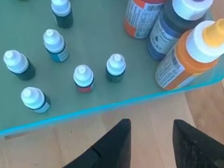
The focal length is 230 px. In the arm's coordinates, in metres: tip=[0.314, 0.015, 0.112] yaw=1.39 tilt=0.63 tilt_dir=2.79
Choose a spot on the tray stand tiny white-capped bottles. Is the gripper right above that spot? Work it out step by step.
Tray stand tiny white-capped bottles: pixel (53, 45)
Spot straight below the gripper: (124, 144)
Gap right in the picture ≈ -0.068 m
Gap up in the picture ≈ 0.084 m
Picture right, in the arm's axes = (cos(yaw), sin(yaw)) = (cos(1.39), sin(1.39)) = (0.180, 0.984)
Picture up, in the arm's axes = (-sin(yaw), cos(yaw)) = (-0.984, 0.180)
Move = gap right × picture right + gap up × picture up = -0.068 × (0.180, 0.984) + 0.084 × (-0.984, 0.180) = (-0.095, -0.052) m
Target = tip + move = (0.314, 0.015) + (-0.095, -0.052) = (0.219, -0.037) m
Distance to move = √((-0.095)² + (-0.052)²) = 0.108 m
Lined up (within 0.02 m)? 0.108 ≥ 0.02, so no
